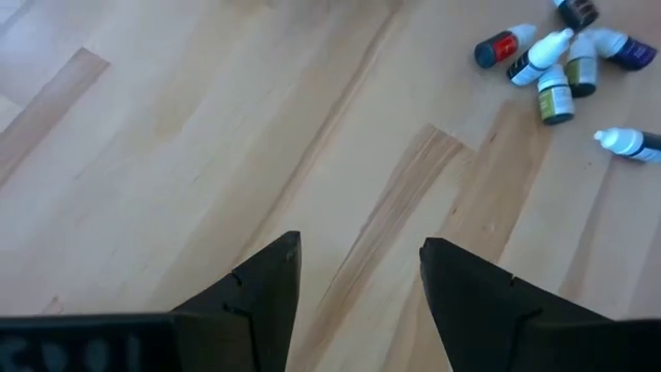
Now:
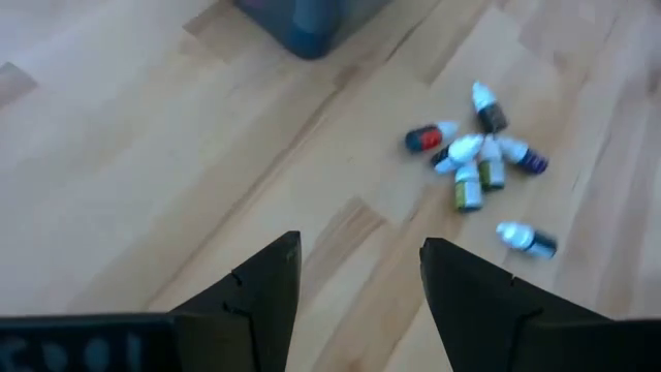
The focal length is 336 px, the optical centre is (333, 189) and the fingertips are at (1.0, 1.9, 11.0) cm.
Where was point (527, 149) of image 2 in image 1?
[626, 38]
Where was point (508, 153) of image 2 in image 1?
[602, 46]
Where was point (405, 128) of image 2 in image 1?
[474, 41]
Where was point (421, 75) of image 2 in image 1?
out of view
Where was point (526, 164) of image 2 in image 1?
[625, 56]
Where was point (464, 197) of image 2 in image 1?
[551, 107]
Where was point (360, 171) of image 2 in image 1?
[429, 96]
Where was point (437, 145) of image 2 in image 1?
[513, 53]
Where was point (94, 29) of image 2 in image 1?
out of view
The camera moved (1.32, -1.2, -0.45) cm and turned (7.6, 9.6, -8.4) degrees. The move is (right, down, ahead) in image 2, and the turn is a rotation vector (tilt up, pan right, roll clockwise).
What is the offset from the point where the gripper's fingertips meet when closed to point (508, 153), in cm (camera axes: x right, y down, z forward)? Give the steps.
Same point in image 1: (602, 46)
Lens distortion: small, but the parallax is too slight for a reliable depth
Estimated depth ~ 29.9 cm
Right of the camera = (x - centre x) * depth / focal length = (508 - 333) * 29.9 / 336 = 15.6 cm
Down from the camera = (y - centre y) * depth / focal length = (153 - 189) * 29.9 / 336 = -3.2 cm
From the fingertips = (right, down, depth) - fingertips = (15.6, -3.2, 29.9) - (1.0, 1.9, 11.0) = (14.6, -5.1, 18.9) cm
Between the fingers? no
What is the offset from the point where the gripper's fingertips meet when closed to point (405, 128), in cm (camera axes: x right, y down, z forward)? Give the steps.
Same point in image 1: (474, 41)
Lens distortion: small, but the parallax is too slight for a reliable depth
Estimated depth ~ 29.5 cm
Right of the camera = (x - centre x) * depth / focal length = (405 - 333) * 29.5 / 336 = 6.3 cm
Down from the camera = (y - centre y) * depth / focal length = (128 - 189) * 29.5 / 336 = -5.4 cm
From the fingertips = (right, down, depth) - fingertips = (6.3, -5.4, 29.5) - (1.0, 1.9, 11.0) = (5.3, -7.3, 18.5) cm
Between the fingers? no
